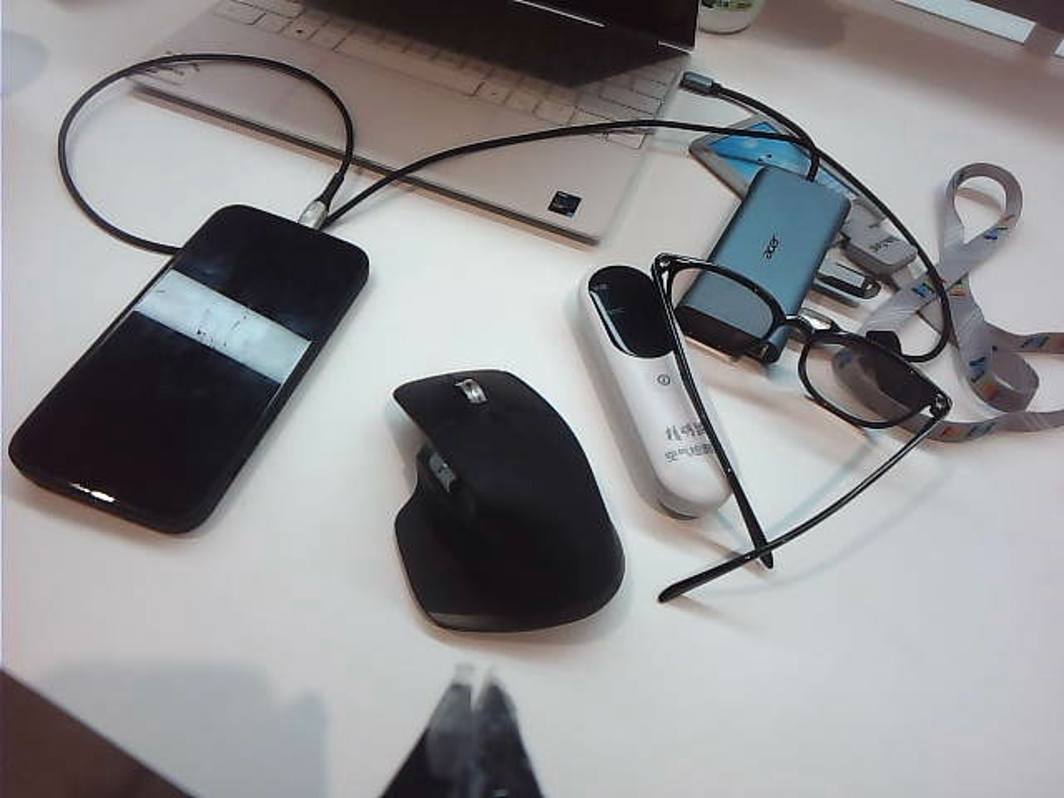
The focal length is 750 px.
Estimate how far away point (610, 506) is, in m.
0.315
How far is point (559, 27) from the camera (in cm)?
51.7
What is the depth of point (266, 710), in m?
0.255
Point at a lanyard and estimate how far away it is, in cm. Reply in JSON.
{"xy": [1003, 378], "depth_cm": 36.2}
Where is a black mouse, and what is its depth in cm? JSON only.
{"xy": [504, 527], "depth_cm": 26.2}
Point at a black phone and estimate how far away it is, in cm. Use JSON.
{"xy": [145, 431], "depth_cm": 30.2}
